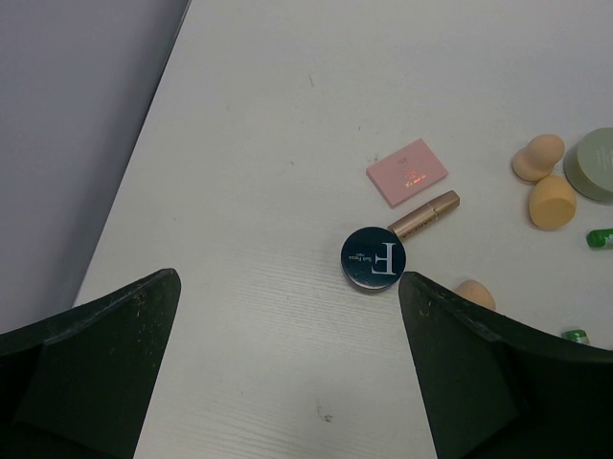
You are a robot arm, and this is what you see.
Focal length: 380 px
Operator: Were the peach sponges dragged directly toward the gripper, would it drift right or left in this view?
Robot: left
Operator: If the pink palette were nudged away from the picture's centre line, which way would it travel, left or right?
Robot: right
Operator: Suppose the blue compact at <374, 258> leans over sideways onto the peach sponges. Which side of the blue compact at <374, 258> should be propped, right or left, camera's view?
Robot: right
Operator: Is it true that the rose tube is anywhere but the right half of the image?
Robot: no
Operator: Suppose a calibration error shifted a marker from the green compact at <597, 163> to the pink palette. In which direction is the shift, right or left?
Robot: left
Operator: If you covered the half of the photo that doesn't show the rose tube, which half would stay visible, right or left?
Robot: right
